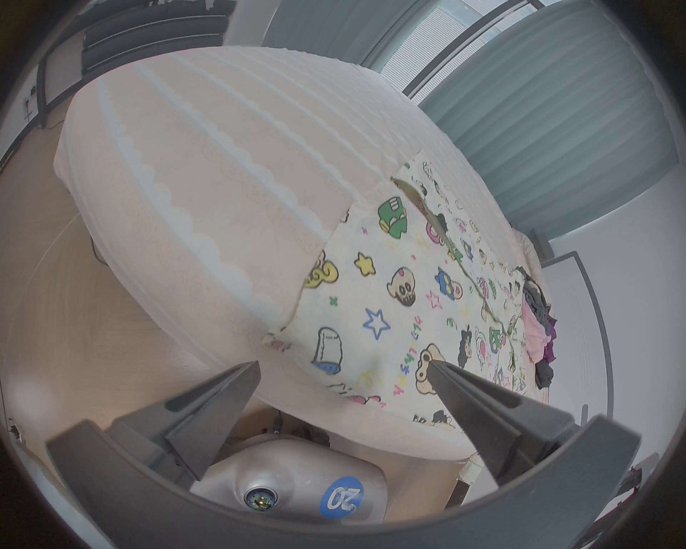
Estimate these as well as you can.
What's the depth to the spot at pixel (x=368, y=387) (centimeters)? 12.8 cm
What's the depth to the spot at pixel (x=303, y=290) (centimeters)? 12.9 cm
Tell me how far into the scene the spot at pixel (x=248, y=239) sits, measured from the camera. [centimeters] 12.1 cm
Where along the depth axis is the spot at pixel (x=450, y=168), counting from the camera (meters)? 0.542 m
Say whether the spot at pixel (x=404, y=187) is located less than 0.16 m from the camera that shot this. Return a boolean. false
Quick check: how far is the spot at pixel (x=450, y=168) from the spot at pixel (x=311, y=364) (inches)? 28.6 in
